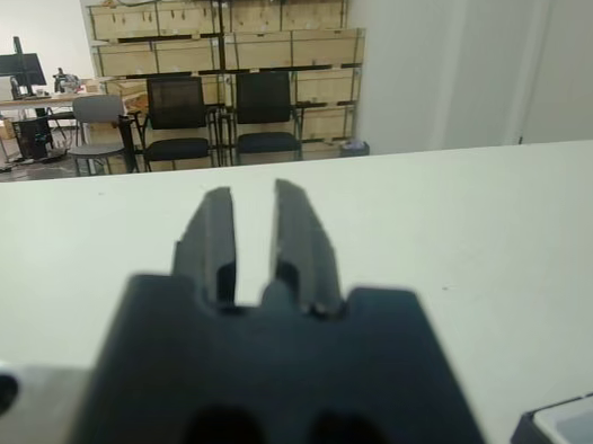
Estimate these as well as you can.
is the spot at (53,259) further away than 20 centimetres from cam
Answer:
yes
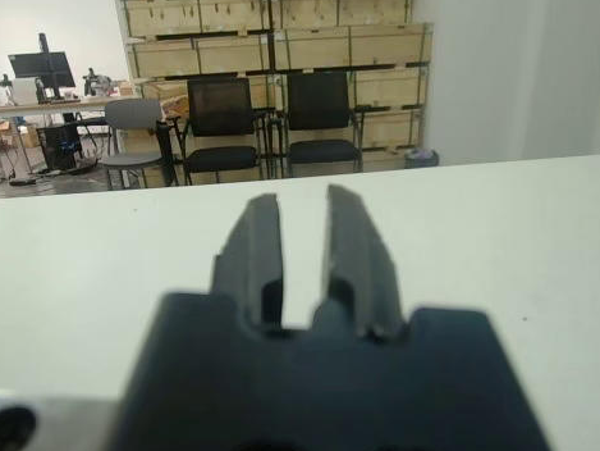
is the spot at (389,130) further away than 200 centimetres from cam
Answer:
yes
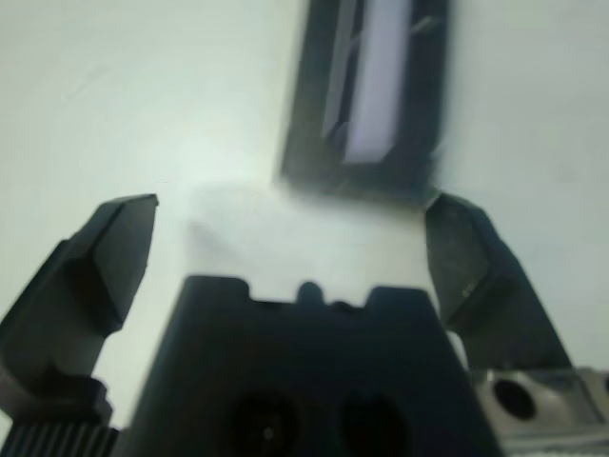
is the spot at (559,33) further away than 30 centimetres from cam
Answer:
no
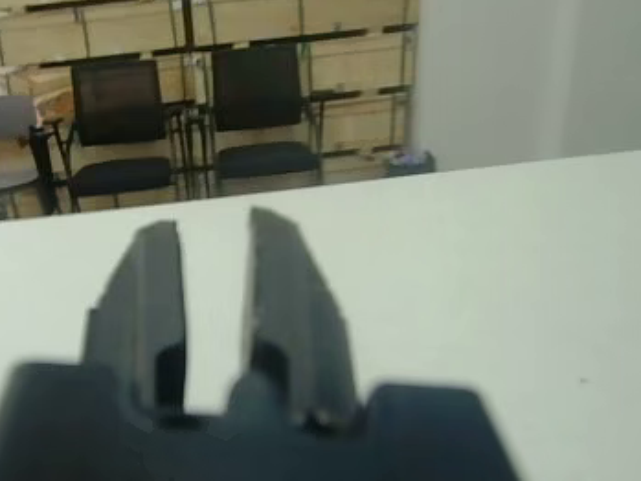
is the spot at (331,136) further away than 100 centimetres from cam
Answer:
yes
